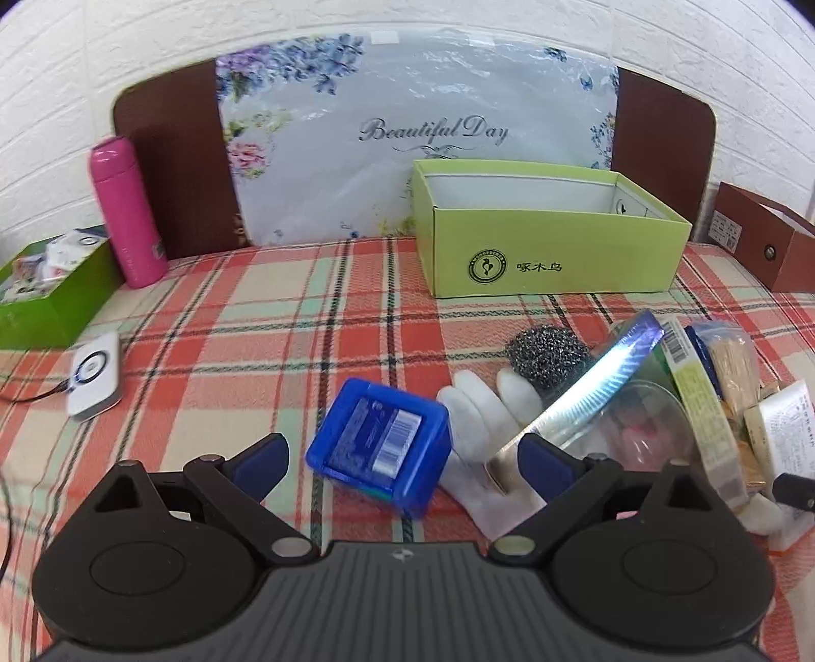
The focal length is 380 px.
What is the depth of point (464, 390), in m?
0.247
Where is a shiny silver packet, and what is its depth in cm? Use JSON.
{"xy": [586, 387], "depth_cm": 18.8}
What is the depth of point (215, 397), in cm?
26.0
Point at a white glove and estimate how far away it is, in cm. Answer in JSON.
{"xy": [484, 428], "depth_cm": 23.8}
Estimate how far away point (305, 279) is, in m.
0.378
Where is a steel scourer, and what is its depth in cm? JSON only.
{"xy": [548, 357], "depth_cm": 24.1}
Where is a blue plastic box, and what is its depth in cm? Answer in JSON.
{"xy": [380, 441], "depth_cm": 17.2}
